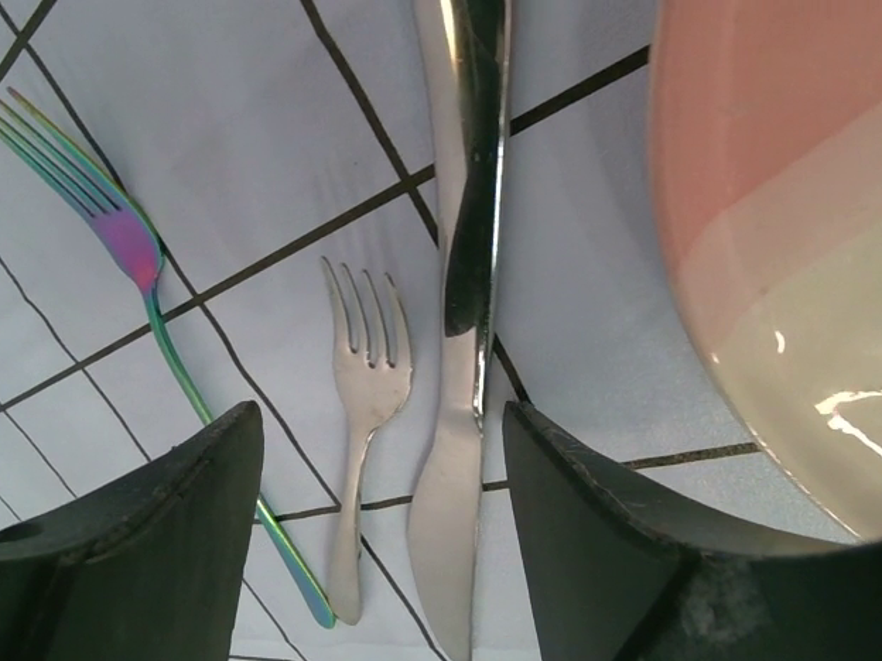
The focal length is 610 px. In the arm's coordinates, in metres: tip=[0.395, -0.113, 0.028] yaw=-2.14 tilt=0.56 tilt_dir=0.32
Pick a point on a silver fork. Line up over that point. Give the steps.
Silver fork: at (371, 356)
Spot straight below the gripper: (407, 381)
Gap right in the image ≈ -0.011 m
Gap up in the image ≈ 0.005 m
Image right, in the arm's axes = (cos(yaw), sin(yaw)) = (cos(-2.14), sin(-2.14)) = (-0.539, -0.842)
Image up, in the arm's axes = (-sin(yaw), cos(yaw)) = (0.842, -0.539)
Move = gap right × image right + gap up × image up = -0.011 × (-0.539, -0.842) + 0.005 × (0.842, -0.539) = (0.010, 0.007) m
Target = tip + move = (0.395, -0.113) + (0.010, 0.007) = (0.405, -0.106) m
Distance to move = √(0.010² + 0.007²) = 0.012 m
Lined up before moving (within 0.02 m)? 0.012 < 0.02, so yes
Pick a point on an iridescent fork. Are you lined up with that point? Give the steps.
Iridescent fork: at (58, 161)
Spot straight below the gripper: (407, 381)
Gap right in the image ≈ -0.102 m
Gap up in the image ≈ 0.050 m
Image right, in the arm's axes = (cos(yaw), sin(yaw)) = (cos(-2.14), sin(-2.14)) = (-0.539, -0.842)
Image up, in the arm's axes = (-sin(yaw), cos(yaw)) = (0.842, -0.539)
Move = gap right × image right + gap up × image up = -0.102 × (-0.539, -0.842) + 0.050 × (0.842, -0.539) = (0.097, 0.059) m
Target = tip + move = (0.395, -0.113) + (0.097, 0.059) = (0.492, -0.054) m
Distance to move = √(0.097² + 0.059²) = 0.114 m
Lined up (within 0.02 m)? 0.114 ≥ 0.02, so no
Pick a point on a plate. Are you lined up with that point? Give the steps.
Plate: at (816, 134)
Spot straight below the gripper: (407, 381)
Gap right in the image ≈ 0.070 m
Gap up in the image ≈ 0.072 m
Image right, in the arm's axes = (cos(yaw), sin(yaw)) = (cos(-2.14), sin(-2.14)) = (-0.539, -0.842)
Image up, in the arm's axes = (-sin(yaw), cos(yaw)) = (0.842, -0.539)
Move = gap right × image right + gap up × image up = 0.070 × (-0.539, -0.842) + 0.072 × (0.842, -0.539) = (0.023, -0.098) m
Target = tip + move = (0.395, -0.113) + (0.023, -0.098) = (0.418, -0.211) m
Distance to move = √(0.023² + (-0.098)²) = 0.101 m
Lined up (within 0.02 m)? 0.101 ≥ 0.02, so no
